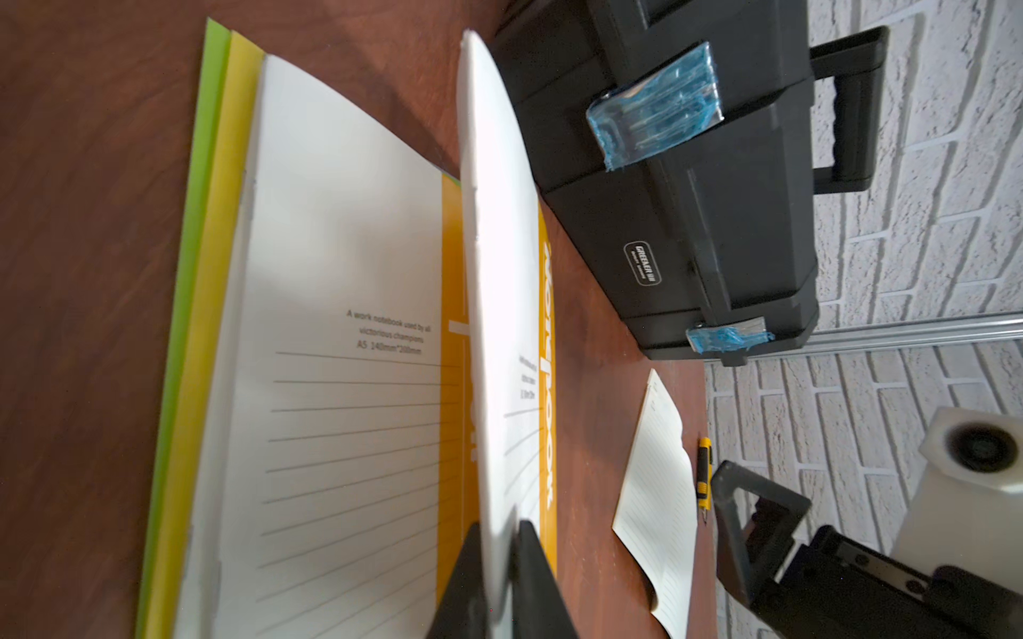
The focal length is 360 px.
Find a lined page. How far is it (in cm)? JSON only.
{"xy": [332, 489], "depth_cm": 13.0}
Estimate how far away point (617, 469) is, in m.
0.371
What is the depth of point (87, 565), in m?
0.094
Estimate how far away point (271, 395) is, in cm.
11.9
